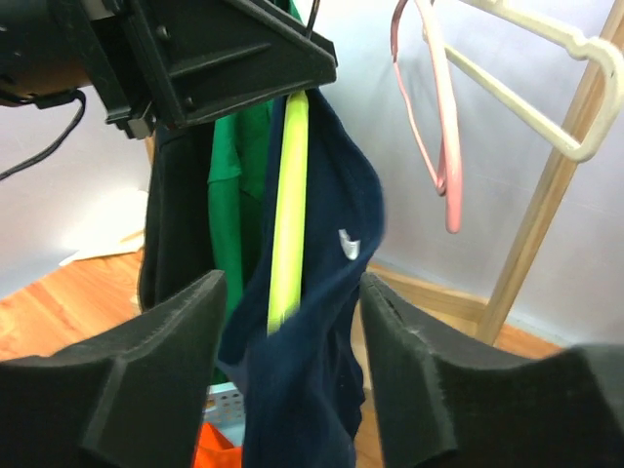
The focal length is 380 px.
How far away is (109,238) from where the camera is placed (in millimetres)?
813

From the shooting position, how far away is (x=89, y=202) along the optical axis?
0.817 m

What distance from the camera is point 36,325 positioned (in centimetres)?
64.4

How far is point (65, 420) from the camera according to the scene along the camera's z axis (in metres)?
0.056

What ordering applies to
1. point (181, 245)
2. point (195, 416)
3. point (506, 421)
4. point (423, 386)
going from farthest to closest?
point (181, 245) → point (195, 416) → point (423, 386) → point (506, 421)

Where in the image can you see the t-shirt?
[312,331]

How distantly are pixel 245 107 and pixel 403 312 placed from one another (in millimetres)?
130

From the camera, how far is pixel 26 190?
0.707m

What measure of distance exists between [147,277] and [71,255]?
54.4cm

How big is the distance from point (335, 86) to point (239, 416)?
55.8 cm

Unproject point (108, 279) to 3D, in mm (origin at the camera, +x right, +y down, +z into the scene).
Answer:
(-397, 89, 735)

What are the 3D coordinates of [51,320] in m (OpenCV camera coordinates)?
(-0.456, 0.151, 0.654)

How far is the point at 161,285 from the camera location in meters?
0.312

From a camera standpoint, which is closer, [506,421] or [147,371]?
[506,421]

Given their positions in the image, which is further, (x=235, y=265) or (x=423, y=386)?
(x=235, y=265)

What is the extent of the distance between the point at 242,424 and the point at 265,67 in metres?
0.479

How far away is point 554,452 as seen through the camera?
39 mm

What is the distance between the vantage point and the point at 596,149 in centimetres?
24.1
